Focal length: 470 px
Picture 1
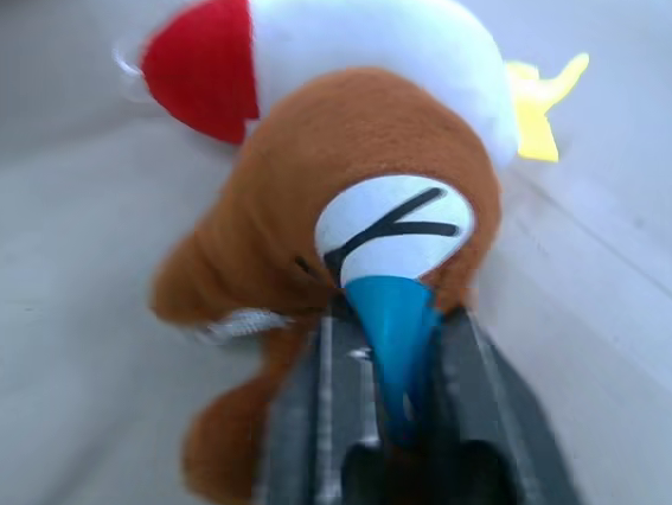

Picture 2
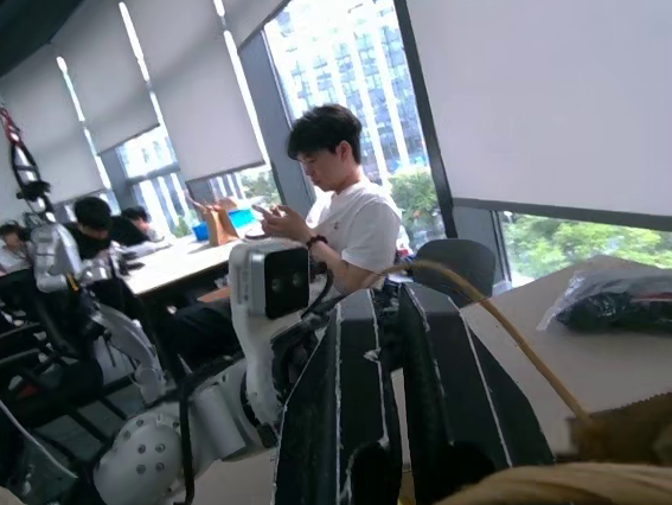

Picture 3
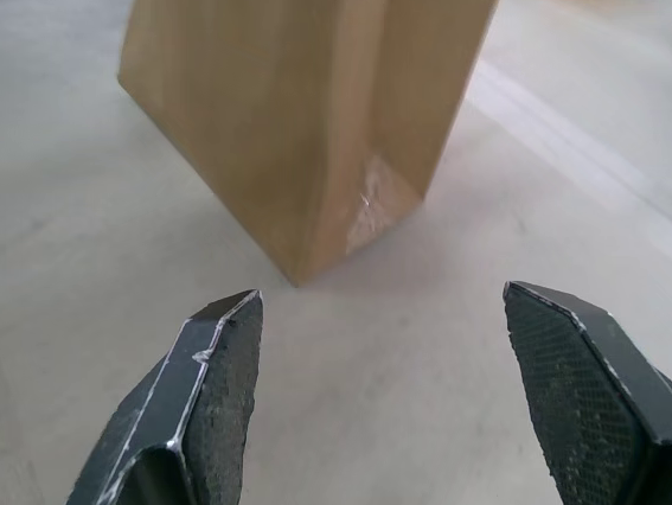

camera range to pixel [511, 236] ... 232 mm
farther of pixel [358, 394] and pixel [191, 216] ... Pixel [191, 216]
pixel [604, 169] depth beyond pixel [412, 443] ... 114 mm
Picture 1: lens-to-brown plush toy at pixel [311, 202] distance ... 83 mm
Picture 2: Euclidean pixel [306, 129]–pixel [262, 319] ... 977 mm
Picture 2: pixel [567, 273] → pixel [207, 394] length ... 586 mm
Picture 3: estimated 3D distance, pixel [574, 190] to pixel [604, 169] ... 33 mm
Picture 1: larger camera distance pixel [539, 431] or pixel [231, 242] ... Pixel [231, 242]
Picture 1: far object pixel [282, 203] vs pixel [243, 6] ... Pixel [243, 6]
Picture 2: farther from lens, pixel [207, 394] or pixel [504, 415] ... Pixel [207, 394]
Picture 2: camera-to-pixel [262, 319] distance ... 303 mm
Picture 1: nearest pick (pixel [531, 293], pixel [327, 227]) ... Pixel [327, 227]
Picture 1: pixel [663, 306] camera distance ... 156 mm
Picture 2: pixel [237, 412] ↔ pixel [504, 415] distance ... 277 mm
